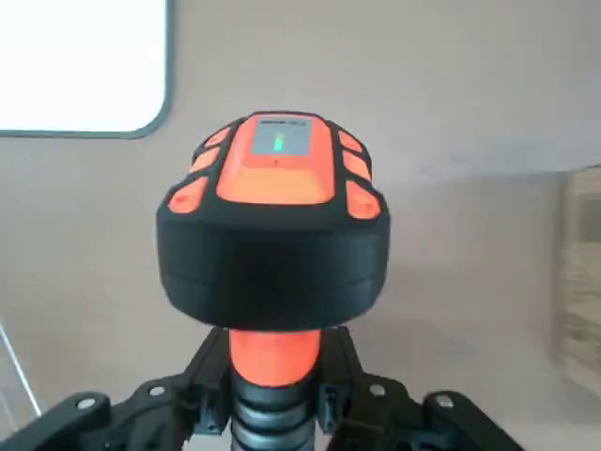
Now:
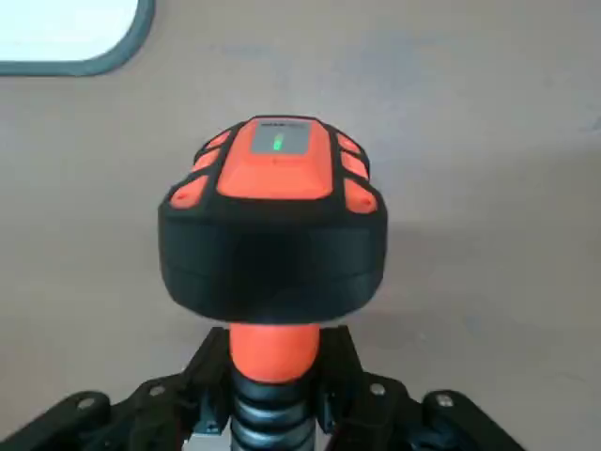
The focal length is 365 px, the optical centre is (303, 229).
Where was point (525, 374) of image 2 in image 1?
[388, 320]
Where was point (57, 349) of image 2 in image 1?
[101, 301]
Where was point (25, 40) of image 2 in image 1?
[95, 118]
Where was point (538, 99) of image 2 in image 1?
[389, 154]
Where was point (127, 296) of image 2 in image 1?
[145, 268]
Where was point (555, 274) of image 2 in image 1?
[403, 258]
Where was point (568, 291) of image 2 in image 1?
[411, 269]
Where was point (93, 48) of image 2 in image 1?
[133, 122]
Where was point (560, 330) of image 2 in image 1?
[407, 292]
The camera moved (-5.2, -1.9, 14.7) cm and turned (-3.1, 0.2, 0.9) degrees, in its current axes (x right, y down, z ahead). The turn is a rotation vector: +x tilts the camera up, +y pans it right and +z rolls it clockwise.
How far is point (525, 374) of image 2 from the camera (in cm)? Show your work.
Match in image 1: (388, 320)
Lens distortion: small
Without the rotation = (388, 320) rotated by (3.1, -0.2, -0.9) degrees = (387, 298)
Parallax in x = 387 - 525 = -138 px
Pixels from centre = 387 - 303 = 84 px
Depth = (focal length * move right - pixels from centre * move ahead) / parallax = (365 * (-5.2) - 84 * 14.7) / (-138) = (-1898 - 1234.8) / (-138) = -3132.8 / (-138) = 22.7 cm
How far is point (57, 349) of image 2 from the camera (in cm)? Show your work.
Match in image 1: (101, 301)
Lens distortion: small
Without the rotation = (101, 301) rotated by (3.1, -0.2, -0.9) degrees = (102, 284)
Parallax in y = 284 - 349 = -65 px
Pixels from centre = 284 - 229 = 55 px
Depth = (focal length * move down - pixels from centre * move ahead) / parallax = (365 * (-1.9) - 55 * 14.7) / (-65) = (-693.5 - 808.5) / (-65) = -1502 / (-65) = 23.1 cm
